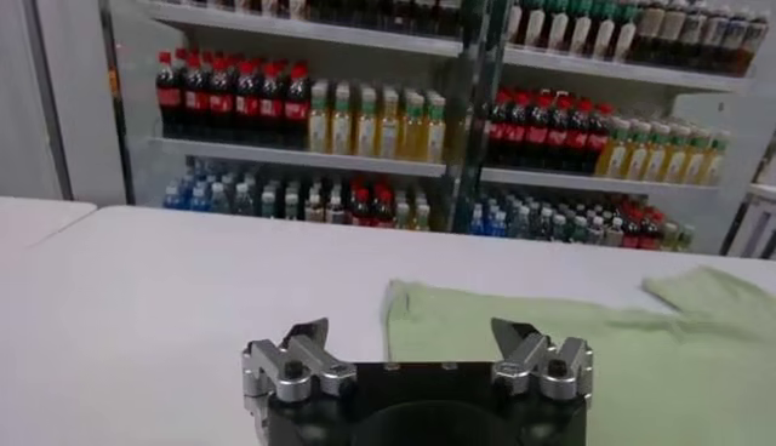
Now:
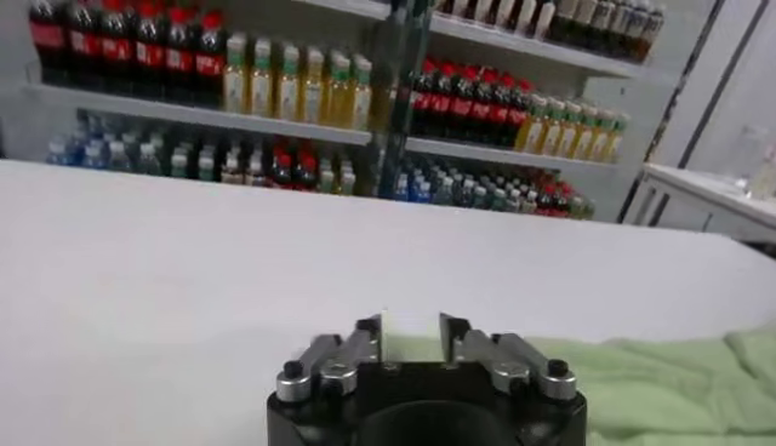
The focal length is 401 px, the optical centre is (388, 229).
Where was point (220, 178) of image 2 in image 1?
[303, 213]
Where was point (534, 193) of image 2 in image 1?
[619, 220]
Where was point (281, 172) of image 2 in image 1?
[359, 206]
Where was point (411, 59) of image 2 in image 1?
[484, 92]
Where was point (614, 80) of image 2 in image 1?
[709, 96]
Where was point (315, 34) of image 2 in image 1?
[390, 75]
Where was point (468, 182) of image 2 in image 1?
[546, 210]
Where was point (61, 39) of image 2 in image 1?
[178, 98]
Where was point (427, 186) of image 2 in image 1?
[502, 215]
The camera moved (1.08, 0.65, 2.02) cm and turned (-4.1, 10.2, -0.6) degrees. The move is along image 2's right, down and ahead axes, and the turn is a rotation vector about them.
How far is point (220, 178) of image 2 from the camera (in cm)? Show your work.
In image 1: (303, 213)
Lens distortion: small
With the camera's turn undone = (303, 213) rotated by (4.1, -10.2, 0.6) degrees = (224, 181)
Parallax in x = 224 - 220 = 4 px, too small to triangulate
Estimated depth ≈ 122.8 cm
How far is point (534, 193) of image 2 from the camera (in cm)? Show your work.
In image 1: (619, 220)
Lens distortion: small
With the camera's turn undone = (619, 220) rotated by (4.1, -10.2, 0.6) degrees = (533, 195)
Parallax in y = 195 - 193 = 2 px, too small to triangulate
Estimated depth ≈ 150.4 cm
